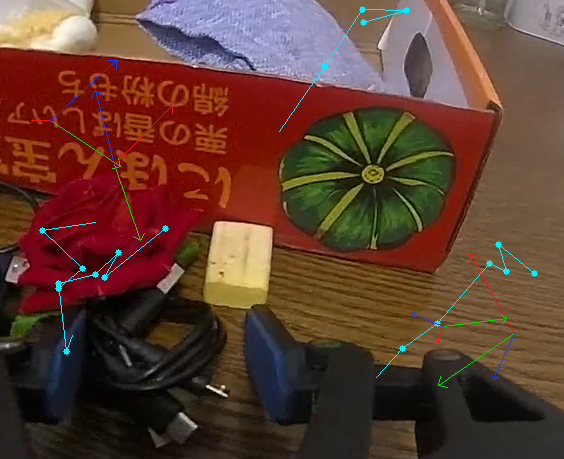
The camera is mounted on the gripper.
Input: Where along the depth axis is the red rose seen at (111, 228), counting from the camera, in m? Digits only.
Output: 0.167
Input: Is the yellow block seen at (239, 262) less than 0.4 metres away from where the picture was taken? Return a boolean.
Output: True
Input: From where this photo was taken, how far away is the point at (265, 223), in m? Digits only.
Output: 0.207
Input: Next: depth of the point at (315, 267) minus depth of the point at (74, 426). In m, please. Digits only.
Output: 0.071
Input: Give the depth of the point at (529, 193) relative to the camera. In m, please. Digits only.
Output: 0.274
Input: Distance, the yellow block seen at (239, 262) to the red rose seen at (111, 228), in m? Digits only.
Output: 0.046
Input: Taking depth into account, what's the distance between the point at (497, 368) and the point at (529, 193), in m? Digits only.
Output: 0.125
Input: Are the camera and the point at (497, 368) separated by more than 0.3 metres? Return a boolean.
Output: False
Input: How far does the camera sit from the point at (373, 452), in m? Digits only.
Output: 0.154
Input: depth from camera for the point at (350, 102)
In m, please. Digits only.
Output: 0.170
